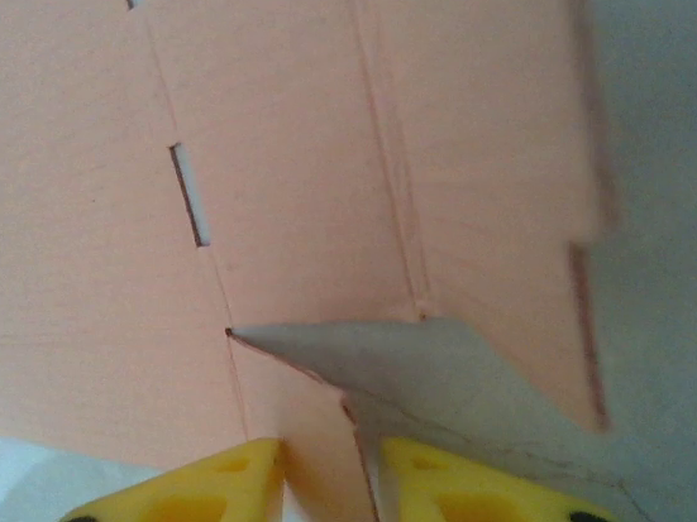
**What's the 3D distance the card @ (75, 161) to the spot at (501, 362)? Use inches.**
~3.9 inches

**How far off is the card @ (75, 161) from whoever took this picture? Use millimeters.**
~110 millimeters

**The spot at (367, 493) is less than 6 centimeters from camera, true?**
no

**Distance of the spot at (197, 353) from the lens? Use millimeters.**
~108 millimeters

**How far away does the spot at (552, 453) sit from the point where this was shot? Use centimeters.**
~7.6 centimeters

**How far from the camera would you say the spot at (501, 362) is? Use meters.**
~0.076 meters

